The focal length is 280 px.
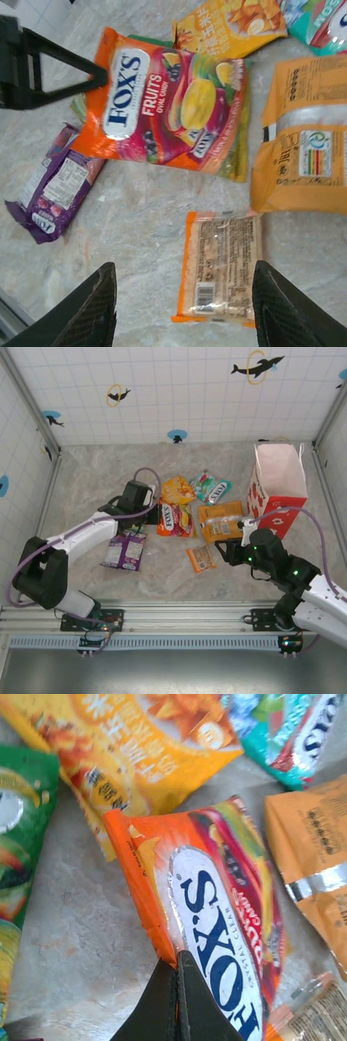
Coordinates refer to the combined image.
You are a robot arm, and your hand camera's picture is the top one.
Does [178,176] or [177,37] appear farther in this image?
[177,37]

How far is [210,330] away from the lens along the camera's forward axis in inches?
9.19

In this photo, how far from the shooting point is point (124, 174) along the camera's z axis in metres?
0.365

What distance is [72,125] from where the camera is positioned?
440 millimetres

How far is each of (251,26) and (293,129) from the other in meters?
0.163

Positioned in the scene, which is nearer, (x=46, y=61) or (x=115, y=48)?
(x=115, y=48)

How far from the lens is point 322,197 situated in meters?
0.206

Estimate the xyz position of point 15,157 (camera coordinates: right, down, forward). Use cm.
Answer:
(-29.8, -3.1, 53.5)

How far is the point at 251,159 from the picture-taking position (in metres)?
0.278

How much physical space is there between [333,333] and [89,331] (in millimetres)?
60

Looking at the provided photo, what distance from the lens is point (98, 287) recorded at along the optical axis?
80 millimetres

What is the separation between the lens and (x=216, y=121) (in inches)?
10.93

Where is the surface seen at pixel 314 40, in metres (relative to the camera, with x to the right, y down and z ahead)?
(0.142, -0.134, 0.280)

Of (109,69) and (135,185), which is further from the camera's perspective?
(135,185)

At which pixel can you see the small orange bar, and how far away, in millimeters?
[224, 263], 236 millimeters

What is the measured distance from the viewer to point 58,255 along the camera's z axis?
36.5 cm

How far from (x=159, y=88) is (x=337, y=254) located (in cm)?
21.0

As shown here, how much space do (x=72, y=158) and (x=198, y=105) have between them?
0.203 metres
